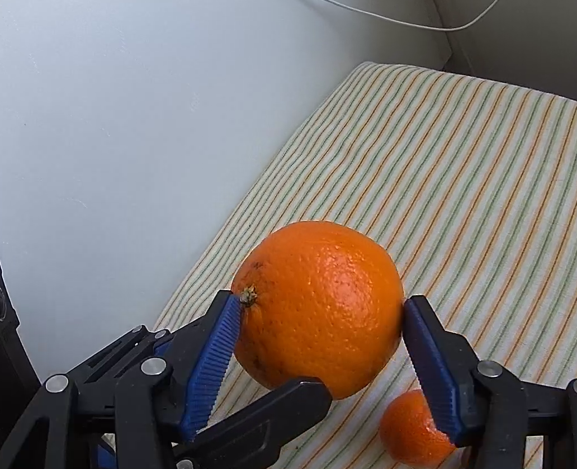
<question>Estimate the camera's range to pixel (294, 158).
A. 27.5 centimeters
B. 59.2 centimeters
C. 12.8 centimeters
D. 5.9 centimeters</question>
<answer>A. 27.5 centimeters</answer>
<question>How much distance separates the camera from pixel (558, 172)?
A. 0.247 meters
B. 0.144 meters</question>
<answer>B. 0.144 meters</answer>
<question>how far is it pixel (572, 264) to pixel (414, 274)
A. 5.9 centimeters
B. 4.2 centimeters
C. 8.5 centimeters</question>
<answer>C. 8.5 centimeters</answer>
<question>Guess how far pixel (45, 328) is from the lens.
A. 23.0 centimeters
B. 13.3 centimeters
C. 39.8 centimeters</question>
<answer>A. 23.0 centimeters</answer>
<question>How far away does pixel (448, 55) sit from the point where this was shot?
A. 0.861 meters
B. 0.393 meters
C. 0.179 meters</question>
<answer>B. 0.393 meters</answer>
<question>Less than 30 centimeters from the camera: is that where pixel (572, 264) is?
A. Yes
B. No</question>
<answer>A. Yes</answer>
